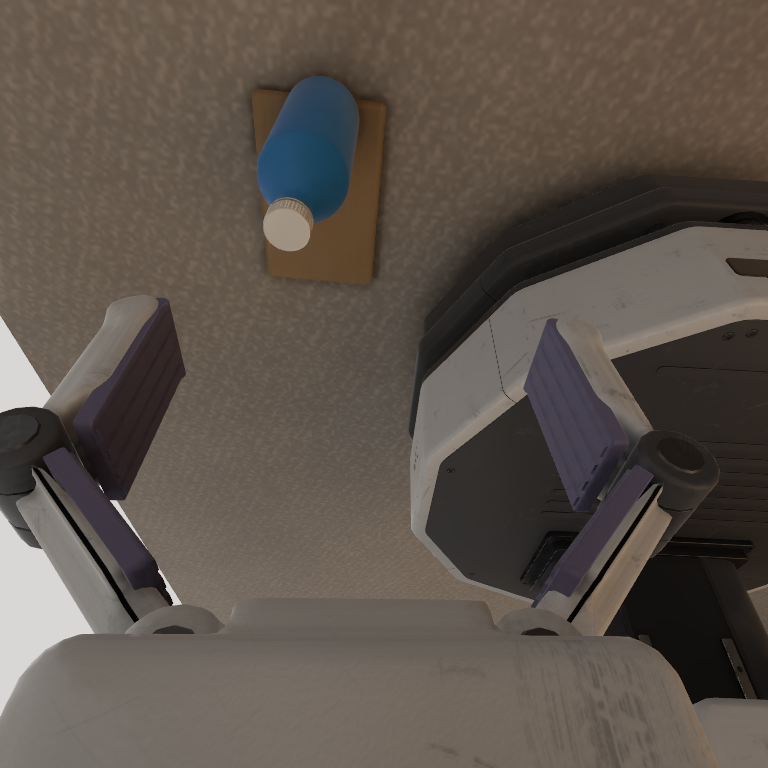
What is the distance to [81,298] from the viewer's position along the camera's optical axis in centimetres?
66.9

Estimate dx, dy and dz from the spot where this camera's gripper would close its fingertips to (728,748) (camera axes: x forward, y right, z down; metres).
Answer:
(0.145, 0.200, 0.215)

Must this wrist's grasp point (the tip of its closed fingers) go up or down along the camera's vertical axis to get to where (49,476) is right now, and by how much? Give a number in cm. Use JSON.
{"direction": "down", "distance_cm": 2.6}

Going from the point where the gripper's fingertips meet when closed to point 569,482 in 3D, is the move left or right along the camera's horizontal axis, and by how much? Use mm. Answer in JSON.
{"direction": "right", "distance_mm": 49}

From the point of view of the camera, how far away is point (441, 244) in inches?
23.53

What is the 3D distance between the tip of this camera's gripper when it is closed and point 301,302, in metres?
0.547

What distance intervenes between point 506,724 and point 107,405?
86 mm

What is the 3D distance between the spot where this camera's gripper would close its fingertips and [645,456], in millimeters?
73

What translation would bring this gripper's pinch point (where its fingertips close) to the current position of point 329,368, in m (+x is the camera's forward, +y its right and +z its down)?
(0.615, -0.075, -0.013)

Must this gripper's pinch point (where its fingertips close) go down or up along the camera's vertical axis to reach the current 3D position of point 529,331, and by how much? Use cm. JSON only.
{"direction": "up", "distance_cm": 3.3}

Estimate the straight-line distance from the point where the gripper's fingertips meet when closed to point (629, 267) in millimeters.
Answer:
358

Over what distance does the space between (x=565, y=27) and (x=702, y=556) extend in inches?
22.19

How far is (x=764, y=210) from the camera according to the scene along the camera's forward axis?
17.54 inches

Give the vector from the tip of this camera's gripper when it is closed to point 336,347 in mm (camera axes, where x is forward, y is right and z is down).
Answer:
(585, -62, -42)

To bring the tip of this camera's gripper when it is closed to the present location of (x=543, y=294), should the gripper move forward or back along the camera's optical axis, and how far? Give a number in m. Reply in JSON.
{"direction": "forward", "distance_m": 0.306}

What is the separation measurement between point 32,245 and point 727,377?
75.1 cm

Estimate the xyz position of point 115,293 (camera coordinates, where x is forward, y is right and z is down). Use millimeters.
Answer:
(662, -355, -120)

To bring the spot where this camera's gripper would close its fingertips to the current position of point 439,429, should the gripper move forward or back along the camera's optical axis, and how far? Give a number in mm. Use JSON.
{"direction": "forward", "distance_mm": 343}

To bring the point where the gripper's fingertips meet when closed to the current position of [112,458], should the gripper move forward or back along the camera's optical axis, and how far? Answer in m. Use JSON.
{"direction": "back", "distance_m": 0.037}

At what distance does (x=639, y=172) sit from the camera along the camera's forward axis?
53.1cm
